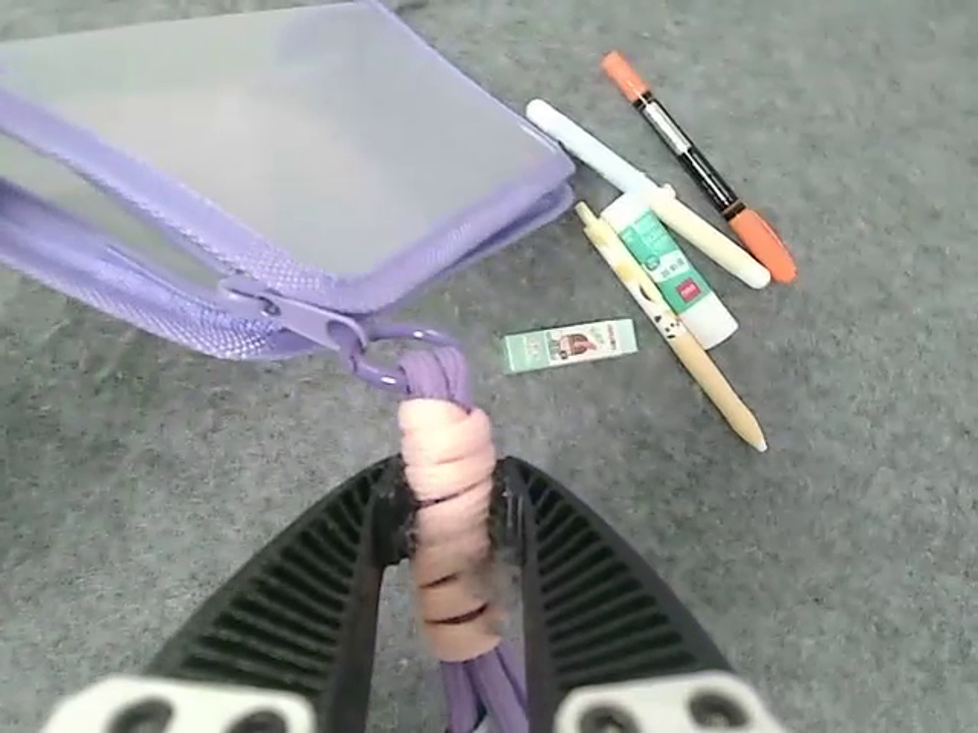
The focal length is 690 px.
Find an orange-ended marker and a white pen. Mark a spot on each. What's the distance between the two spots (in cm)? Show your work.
Orange-ended marker: at (755, 232), depth: about 32.4 cm
White pen: at (558, 125), depth: about 31.7 cm
Gap across the image: about 10.5 cm
Depth gap = 32.4 - 31.7 = 0.7 cm
Straight-line distance = sqrt(gap across the image^2 + depth gap^2) = sqrt(10.5^2 + 0.7^2) = 10.5 cm
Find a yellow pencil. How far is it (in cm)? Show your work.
Position in the image: (688, 350)
Opposite edges: (578, 205), (764, 450)
Size in the image = sqrt((764 - 578)^2 + (450 - 205)^2) = 308 px
Real size: about 14.0 cm
Distance from the camera = focal length * real size / size in the image = 690 * 14.0 / 308 = 31.4 cm
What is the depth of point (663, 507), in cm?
30.7
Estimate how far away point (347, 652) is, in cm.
8.7
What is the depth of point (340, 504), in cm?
11.5
